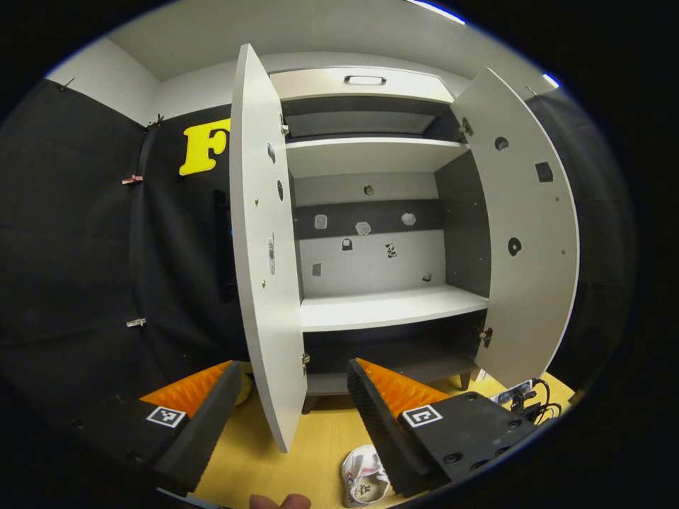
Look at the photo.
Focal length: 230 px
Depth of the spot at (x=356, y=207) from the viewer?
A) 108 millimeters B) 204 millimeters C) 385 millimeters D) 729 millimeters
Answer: D)
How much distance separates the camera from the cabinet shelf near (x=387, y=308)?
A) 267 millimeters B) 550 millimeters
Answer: B)
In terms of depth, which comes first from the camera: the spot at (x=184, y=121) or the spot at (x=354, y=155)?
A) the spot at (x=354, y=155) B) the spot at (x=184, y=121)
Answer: A)
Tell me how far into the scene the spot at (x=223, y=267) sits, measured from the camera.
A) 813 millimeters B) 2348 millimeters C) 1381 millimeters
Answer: A)
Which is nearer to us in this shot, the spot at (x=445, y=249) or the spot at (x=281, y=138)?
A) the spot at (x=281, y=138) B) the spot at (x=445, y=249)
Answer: A)
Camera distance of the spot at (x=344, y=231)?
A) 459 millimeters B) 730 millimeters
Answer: B)
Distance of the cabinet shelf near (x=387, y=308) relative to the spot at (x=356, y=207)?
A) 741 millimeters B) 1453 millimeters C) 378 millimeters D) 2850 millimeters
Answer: C)
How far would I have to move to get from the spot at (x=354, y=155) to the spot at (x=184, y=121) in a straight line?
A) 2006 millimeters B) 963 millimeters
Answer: B)
